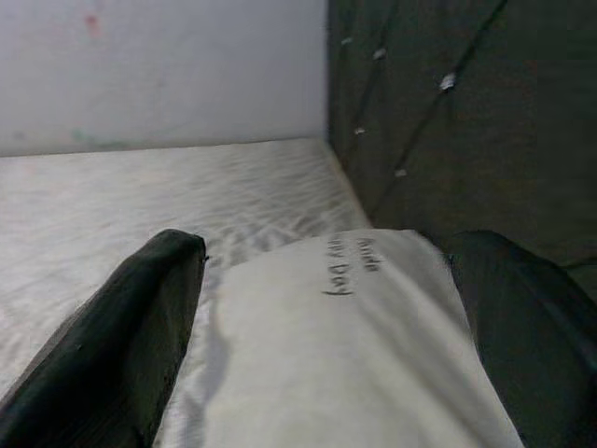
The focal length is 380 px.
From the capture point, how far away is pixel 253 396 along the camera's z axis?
1.123 ft

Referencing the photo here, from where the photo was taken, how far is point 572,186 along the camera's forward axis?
28.0 centimetres

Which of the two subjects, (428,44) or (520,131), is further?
(428,44)

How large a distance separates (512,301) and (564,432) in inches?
0.89

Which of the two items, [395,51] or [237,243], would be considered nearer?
[395,51]

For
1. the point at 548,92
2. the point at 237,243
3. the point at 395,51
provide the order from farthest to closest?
the point at 237,243 → the point at 395,51 → the point at 548,92

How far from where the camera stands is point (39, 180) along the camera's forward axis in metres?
1.06

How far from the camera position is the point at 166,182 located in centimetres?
101.4

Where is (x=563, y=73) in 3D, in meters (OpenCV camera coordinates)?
(0.194, -0.109, 0.283)

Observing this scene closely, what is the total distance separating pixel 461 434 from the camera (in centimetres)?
26.9

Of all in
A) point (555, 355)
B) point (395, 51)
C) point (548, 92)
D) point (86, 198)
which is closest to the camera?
point (555, 355)

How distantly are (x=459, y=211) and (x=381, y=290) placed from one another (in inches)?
5.43

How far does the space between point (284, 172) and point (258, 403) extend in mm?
771

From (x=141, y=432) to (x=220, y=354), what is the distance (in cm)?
39.4

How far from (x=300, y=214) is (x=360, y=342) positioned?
0.54 m

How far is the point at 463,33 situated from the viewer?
40.8 cm

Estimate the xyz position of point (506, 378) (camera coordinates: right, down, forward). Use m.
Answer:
(0.043, 0.033, 0.080)

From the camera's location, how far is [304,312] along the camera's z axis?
39.2cm

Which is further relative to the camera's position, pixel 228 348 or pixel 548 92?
pixel 228 348

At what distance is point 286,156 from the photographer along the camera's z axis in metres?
1.13

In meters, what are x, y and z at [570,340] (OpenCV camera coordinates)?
(0.044, 0.019, 0.062)

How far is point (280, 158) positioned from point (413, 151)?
61.9cm

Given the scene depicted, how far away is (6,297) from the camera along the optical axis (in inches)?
25.90
